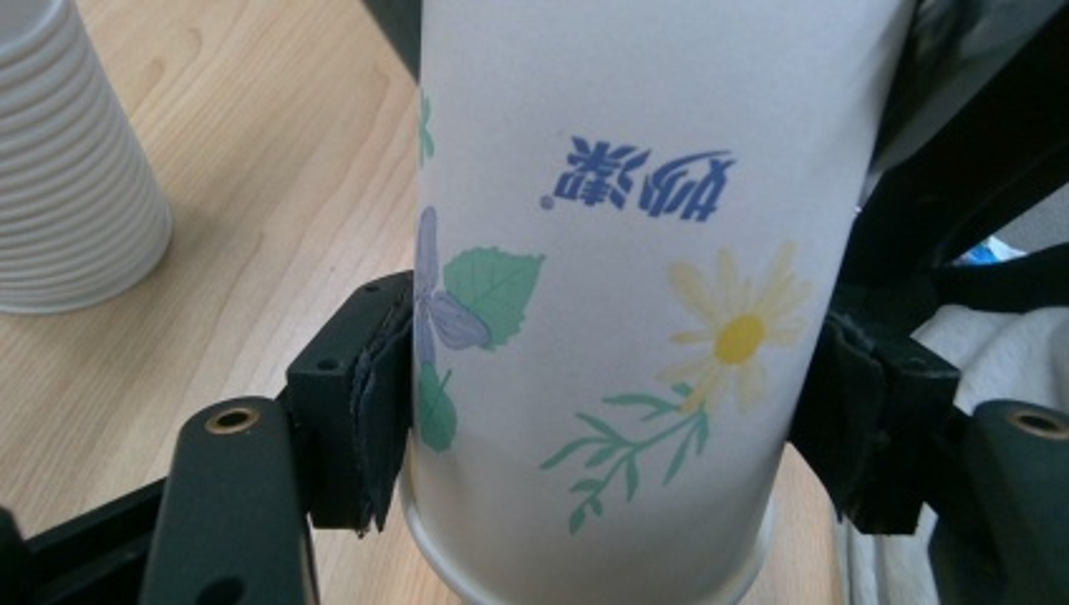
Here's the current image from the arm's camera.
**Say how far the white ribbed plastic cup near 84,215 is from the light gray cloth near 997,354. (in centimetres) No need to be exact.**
roughly 37 cm

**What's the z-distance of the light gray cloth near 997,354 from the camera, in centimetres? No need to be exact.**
Roughly 25 cm from the viewpoint.

